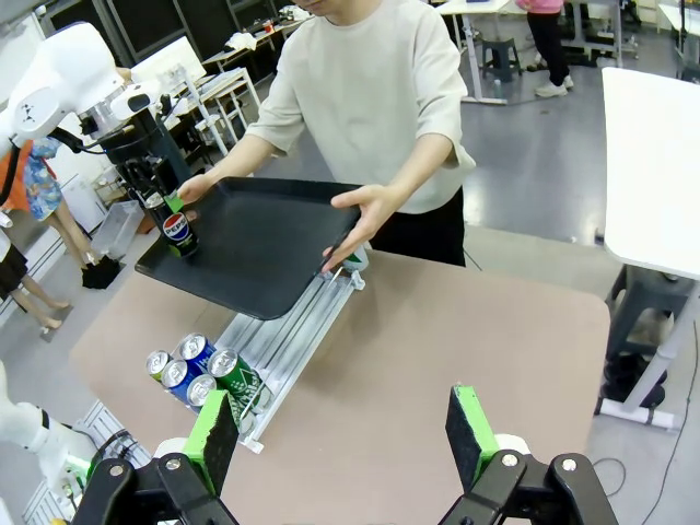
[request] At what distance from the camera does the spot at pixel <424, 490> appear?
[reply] About 19.0 inches.
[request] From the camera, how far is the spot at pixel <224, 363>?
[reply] I'd estimate 21.6 inches.
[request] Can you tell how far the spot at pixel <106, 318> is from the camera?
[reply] About 37.9 inches from the camera.
